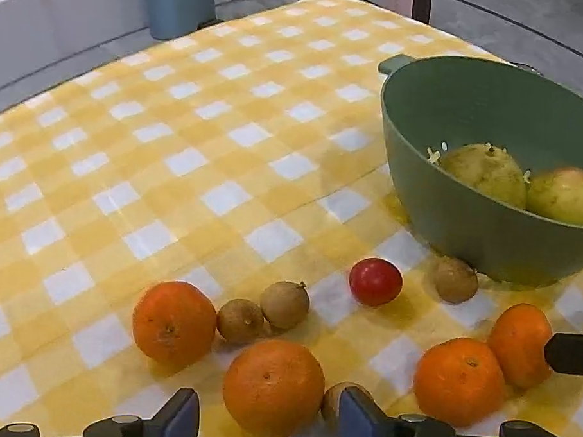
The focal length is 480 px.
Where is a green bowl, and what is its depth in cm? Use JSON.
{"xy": [453, 101], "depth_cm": 34.8}
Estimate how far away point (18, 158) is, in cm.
38.8
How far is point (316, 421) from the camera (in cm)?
23.4
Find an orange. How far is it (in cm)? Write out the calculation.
Pixel: (275, 387)
Opposite edges: (232, 416), (316, 360)
Size in the image = √((316 − 232)² + (416 − 360)²) = 101 px
Physical size ≈ 4.7 cm
Distance = focal length × physical size ÷ size in the image = 480 × 4.7 ÷ 101 = 22.3 cm
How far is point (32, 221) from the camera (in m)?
0.333
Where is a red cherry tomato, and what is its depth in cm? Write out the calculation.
Pixel: (375, 280)
Opposite edges: (348, 282), (402, 282)
Size in the image = 402 − 348 = 54 px
Physical size ≈ 3.1 cm
Distance = focal length × physical size ÷ size in the image = 480 × 3.1 ÷ 54 = 27.6 cm
